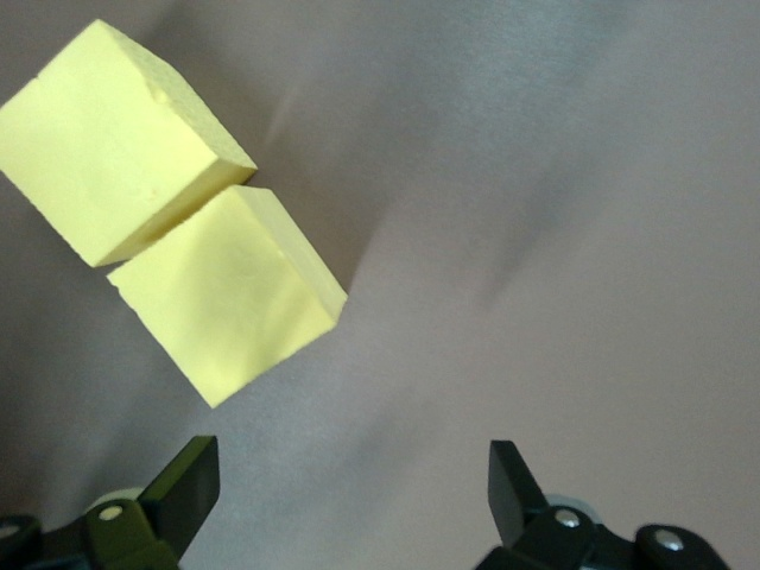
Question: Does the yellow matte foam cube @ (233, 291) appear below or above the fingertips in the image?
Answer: The yellow matte foam cube @ (233, 291) appears above the fingertips in the image.

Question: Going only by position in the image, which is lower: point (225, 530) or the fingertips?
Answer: Point (225, 530) is lower in the image.

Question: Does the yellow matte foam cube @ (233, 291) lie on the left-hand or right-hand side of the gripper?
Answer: The yellow matte foam cube @ (233, 291)? left.

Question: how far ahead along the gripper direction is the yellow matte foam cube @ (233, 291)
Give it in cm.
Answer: 1.0 centimetres ahead.

